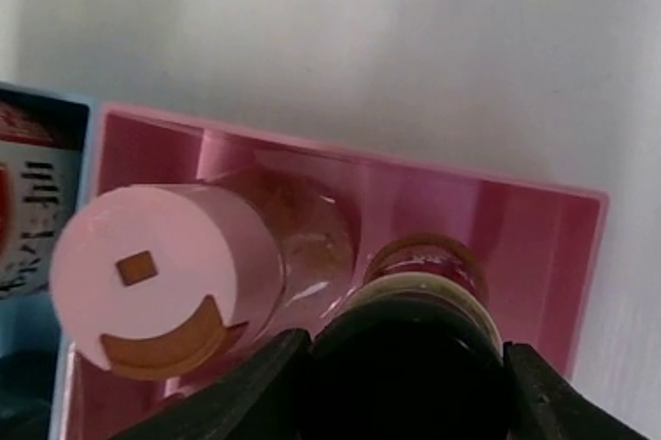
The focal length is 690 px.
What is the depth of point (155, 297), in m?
0.162
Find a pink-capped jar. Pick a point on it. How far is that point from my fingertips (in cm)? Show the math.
Where the fingertips would meet: pixel (405, 351), depth ≈ 14.9 cm
Pink-capped jar: pixel (174, 276), depth ≈ 16.1 cm
Ahead = object depth - fingertip depth = 16.1 - 14.9 = 1.2 cm
Right of the fingertips ≈ -5.5 cm
Down from the fingertips ≈ -1.6 cm
Distance = sqrt(ahead^2 + right^2 + down^2) = sqrt(1.2^2 + (-5.5)^2 + (-1.6)^2) = 5.9 cm
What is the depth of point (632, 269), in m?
0.264
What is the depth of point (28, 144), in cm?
19.2
